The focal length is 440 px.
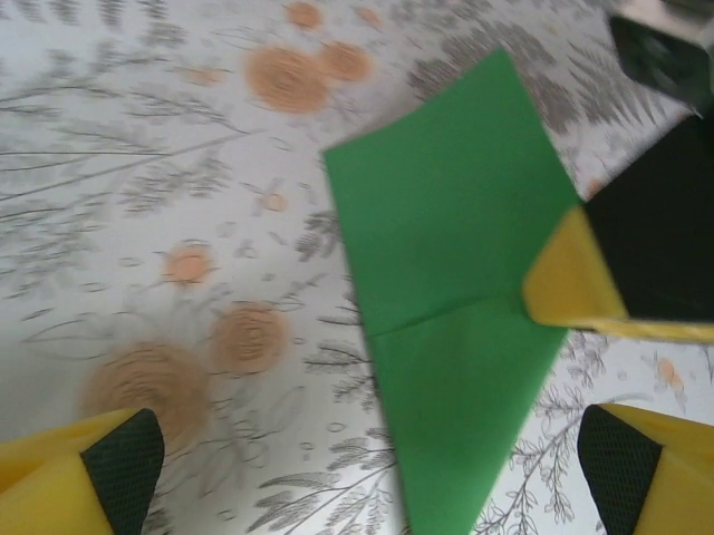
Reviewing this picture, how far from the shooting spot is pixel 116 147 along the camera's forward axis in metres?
0.184

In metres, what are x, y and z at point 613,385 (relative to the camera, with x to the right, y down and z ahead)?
(0.133, 0.062, 0.227)

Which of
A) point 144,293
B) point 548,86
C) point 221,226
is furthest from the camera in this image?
point 548,86

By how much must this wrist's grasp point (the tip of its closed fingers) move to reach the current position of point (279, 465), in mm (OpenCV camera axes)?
(-31, 37, 64)

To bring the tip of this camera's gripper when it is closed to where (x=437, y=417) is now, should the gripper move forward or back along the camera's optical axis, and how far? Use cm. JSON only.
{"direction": "forward", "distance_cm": 7.1}

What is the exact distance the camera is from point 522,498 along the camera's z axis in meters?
0.185

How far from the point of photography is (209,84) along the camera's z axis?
0.701 feet

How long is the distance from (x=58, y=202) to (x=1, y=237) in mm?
22

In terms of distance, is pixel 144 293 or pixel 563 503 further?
pixel 563 503

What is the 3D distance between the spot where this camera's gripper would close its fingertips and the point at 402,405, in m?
0.084

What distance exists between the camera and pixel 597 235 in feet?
0.394

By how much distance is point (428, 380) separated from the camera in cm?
17.1

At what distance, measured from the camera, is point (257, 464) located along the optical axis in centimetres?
15.5

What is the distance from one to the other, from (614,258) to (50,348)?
0.179 meters

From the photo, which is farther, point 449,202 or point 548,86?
point 548,86

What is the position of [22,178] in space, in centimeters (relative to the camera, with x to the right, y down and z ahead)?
(-13.0, -3.4, 16.5)

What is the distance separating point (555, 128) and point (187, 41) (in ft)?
0.787

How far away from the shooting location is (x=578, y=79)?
340 mm

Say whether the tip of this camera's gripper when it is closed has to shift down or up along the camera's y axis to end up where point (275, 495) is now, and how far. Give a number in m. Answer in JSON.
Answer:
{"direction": "down", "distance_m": 0.046}

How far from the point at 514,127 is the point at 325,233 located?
9.5cm

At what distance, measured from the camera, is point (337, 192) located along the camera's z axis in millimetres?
213

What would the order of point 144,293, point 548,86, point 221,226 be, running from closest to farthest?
point 144,293
point 221,226
point 548,86

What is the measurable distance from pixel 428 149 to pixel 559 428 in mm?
146

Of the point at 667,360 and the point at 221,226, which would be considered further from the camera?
the point at 667,360

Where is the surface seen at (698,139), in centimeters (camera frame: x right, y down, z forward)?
(8.6, -3.3, 10.9)

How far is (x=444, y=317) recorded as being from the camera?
0.575 feet

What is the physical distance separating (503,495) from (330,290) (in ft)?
0.374
